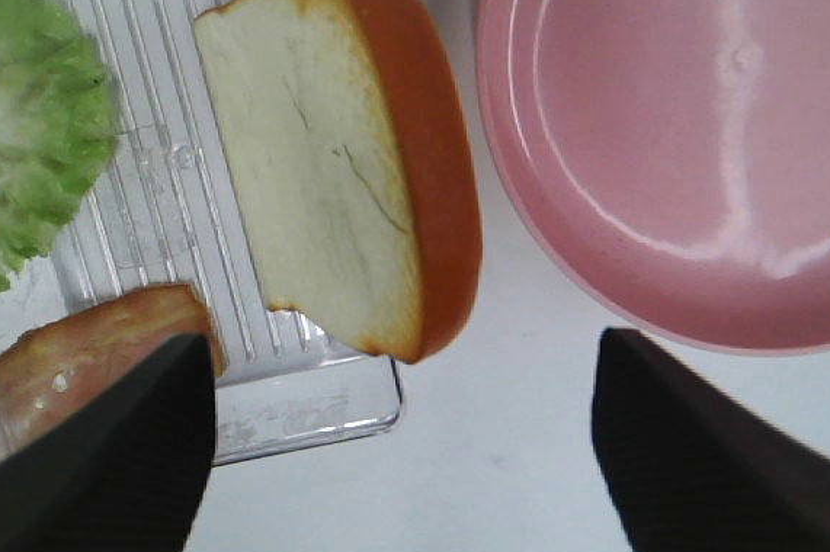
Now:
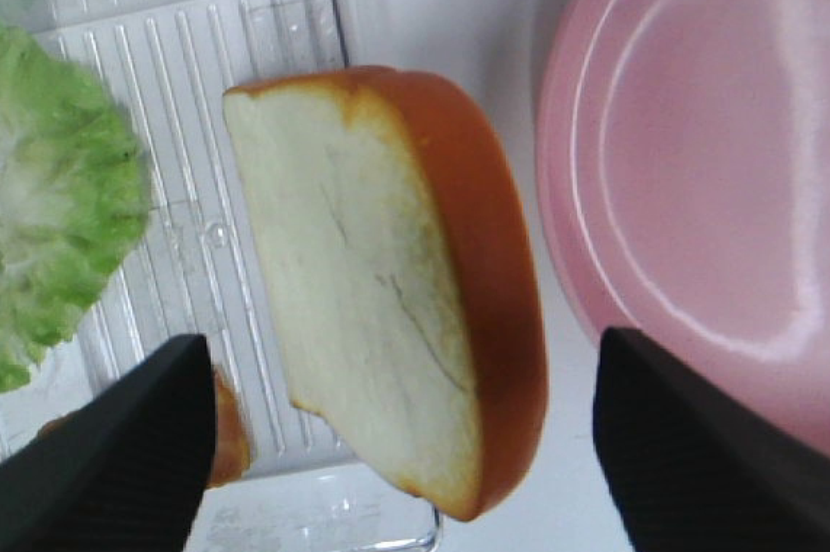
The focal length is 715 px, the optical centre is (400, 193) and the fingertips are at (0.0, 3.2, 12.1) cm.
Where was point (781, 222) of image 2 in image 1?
[701, 131]
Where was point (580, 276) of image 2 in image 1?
[523, 185]
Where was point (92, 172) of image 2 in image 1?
[63, 96]
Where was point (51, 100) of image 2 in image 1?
[23, 29]
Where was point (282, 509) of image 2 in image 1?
[255, 405]
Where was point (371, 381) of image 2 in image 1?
[333, 255]
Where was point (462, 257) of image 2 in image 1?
[399, 109]
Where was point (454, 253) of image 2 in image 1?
[392, 106]
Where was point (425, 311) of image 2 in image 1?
[371, 168]
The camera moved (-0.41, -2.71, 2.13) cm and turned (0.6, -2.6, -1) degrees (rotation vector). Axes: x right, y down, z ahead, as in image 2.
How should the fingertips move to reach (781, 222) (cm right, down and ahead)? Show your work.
In image 1: (701, 131)
Lens distortion: small
Corrected for the turn = (701, 131) rotated by (-0.6, 2.6, 1) degrees = (741, 143)
Parallax in y = 143 - 222 = -79 px
Pixels from centre = 143 - 193 = -50 px
Depth = (focal length * move down - pixels from centre * move ahead) / parallax = (715 * (-2.71) - (-50) * 2.13) / (-79) = (-1937.65 - (-106.5)) / (-79) = -1831.15 / (-79) = 23.2 cm
Right of the camera: about 12.2 cm
Down from the camera: about 1.0 cm
From the fingertips = (right, down, depth) - fingertips = (12.2, 1.0, 23.2) - (0.0, 3.2, 12.1) = (12.2, -2.2, 11.1) cm
Would the fingertips close on that exact spot? no
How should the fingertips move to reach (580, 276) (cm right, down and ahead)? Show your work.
In image 1: (523, 185)
Lens distortion: small
Corrected for the turn = (523, 185) rotated by (-0.6, 2.6, 1) degrees = (557, 195)
Parallax in y = 195 - 276 = -81 px
Pixels from centre = 195 - 193 = 2 px
Depth = (focal length * move down - pixels from centre * move ahead) / parallax = (715 * (-2.71) - 2 * 2.13) / (-81) = (-1937.65 - 4.26) / (-81) = -1941.91 / (-81) = 24.0 cm
Right of the camera = (x - centre x) * depth / focal length = (580 - 400) * 24.0 / 715 = 6.0 cm
Down from the camera = (y - centre y) * depth / focal length = (276 - 193) * 24.0 / 715 = 2.8 cm
From the fingertips = (right, down, depth) - fingertips = (6.0, 2.8, 24.0) - (0.0, 3.2, 12.1) = (6.0, -0.4, 11.9) cm
Would the fingertips close on that exact spot? no
